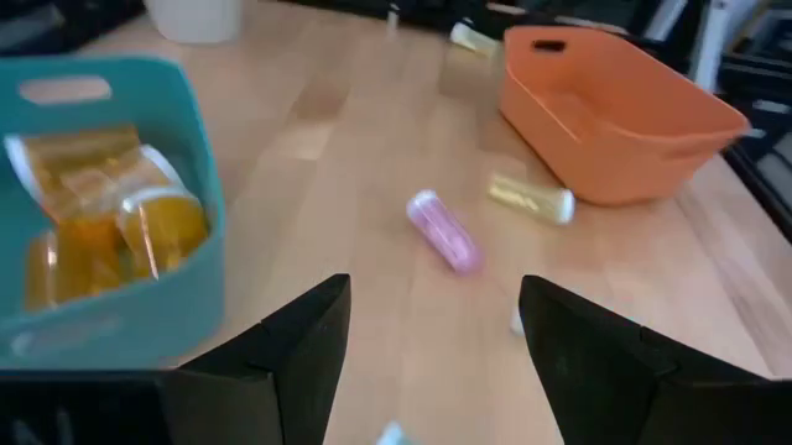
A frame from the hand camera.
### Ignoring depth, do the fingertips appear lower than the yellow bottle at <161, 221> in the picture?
yes

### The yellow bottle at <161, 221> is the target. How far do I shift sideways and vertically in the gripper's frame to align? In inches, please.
left 5.9 inches, then down 0.8 inches

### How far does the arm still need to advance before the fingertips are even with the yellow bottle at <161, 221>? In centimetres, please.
12.4 centimetres

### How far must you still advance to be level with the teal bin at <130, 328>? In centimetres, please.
5.0 centimetres

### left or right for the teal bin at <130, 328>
left

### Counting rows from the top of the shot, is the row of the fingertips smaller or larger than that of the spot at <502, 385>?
smaller

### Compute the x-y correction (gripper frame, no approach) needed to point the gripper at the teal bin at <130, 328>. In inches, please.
left 5.0 inches, then down 1.8 inches

